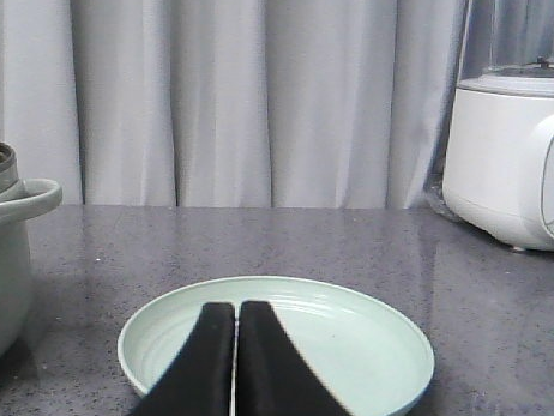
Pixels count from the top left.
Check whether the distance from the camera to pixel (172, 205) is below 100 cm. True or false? true
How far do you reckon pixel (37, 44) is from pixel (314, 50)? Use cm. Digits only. 34.3
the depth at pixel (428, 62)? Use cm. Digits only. 76.7
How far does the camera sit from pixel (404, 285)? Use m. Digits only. 0.552
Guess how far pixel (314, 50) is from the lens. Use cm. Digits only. 76.0
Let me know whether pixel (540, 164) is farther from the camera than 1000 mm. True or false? false
